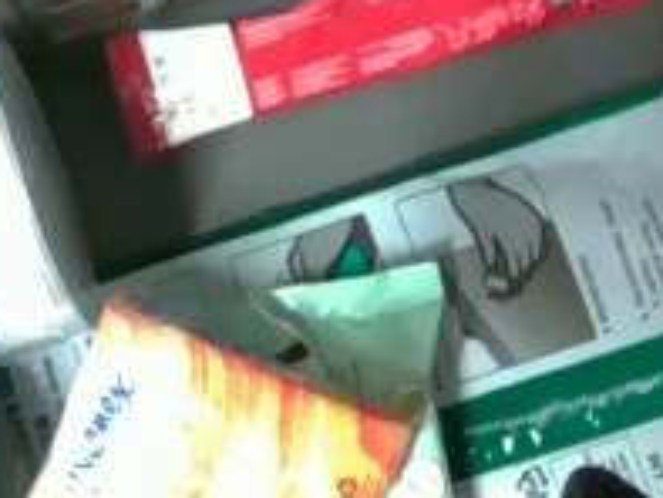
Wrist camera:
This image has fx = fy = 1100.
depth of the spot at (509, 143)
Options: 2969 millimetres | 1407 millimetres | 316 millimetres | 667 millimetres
316 millimetres
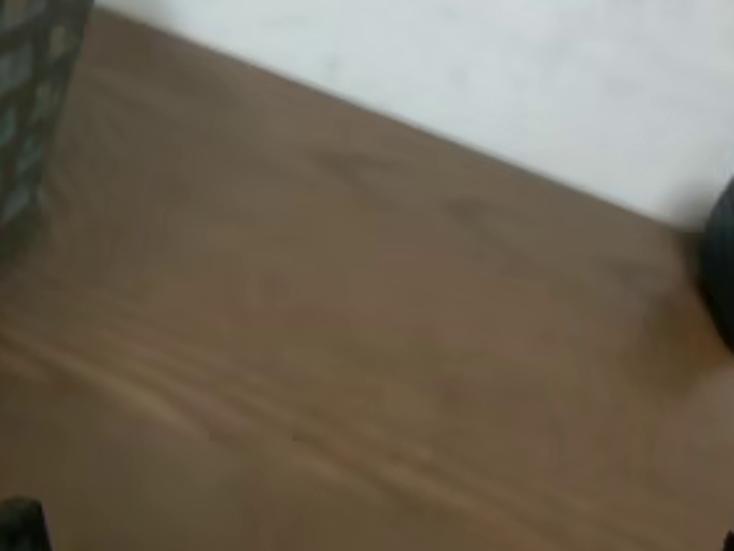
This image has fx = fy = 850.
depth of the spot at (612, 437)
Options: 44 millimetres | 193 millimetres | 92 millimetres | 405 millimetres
405 millimetres
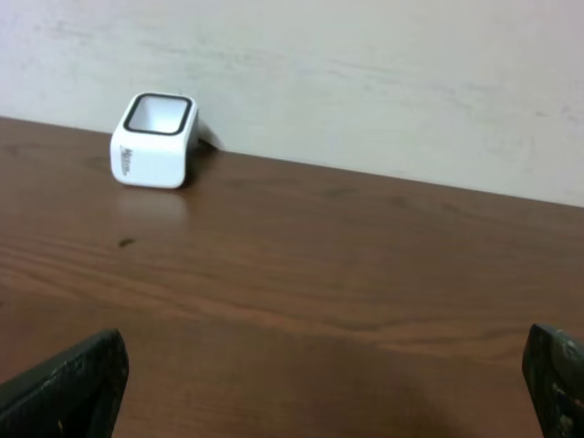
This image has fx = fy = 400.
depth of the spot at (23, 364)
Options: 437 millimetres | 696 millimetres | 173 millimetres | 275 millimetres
275 millimetres
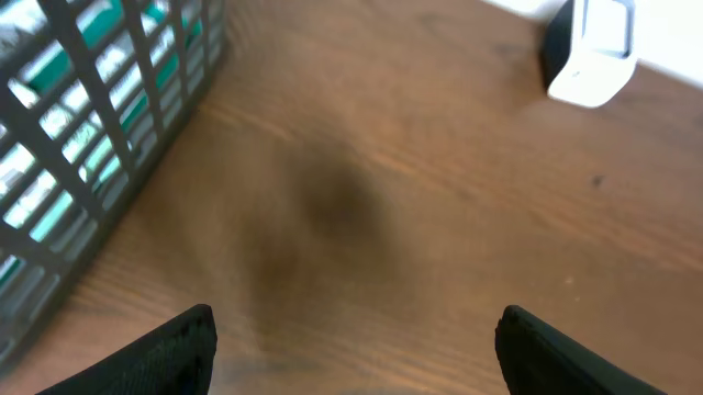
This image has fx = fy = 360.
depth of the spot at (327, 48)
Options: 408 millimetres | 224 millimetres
408 millimetres
